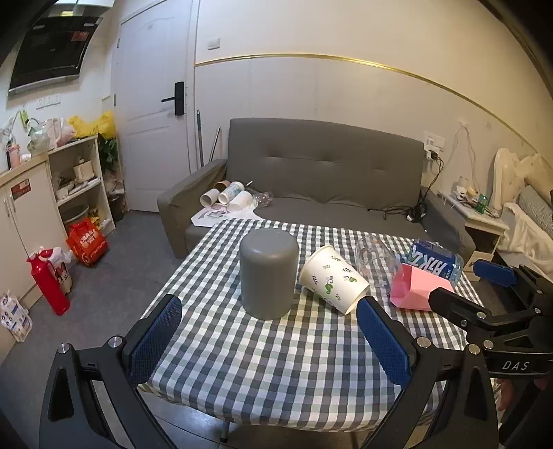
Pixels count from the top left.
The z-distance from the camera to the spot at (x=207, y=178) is 109.2 cm.
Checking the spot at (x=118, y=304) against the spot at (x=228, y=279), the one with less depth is the spot at (x=228, y=279).
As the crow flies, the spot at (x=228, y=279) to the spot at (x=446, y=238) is 97.2 cm.
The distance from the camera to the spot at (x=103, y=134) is 117.7 cm.
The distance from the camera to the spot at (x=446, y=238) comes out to 72.6 cm.
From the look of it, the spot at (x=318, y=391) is 17.6 cm from the camera.
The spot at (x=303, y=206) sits 108.8 cm from the camera.
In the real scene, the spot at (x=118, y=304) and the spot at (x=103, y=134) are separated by 133.9 cm, point to point.
